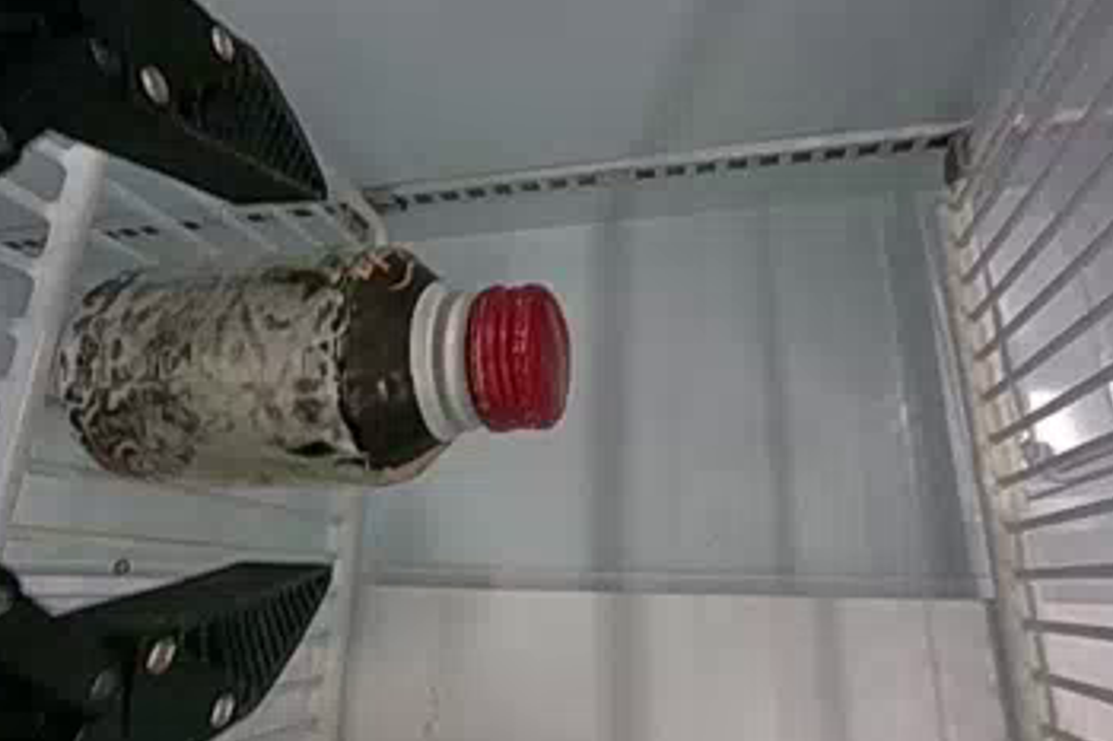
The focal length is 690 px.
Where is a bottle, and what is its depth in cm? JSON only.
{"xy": [275, 376], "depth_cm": 16.2}
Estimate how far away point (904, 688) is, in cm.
25.8
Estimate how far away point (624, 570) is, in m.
0.305
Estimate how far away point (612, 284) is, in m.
0.342
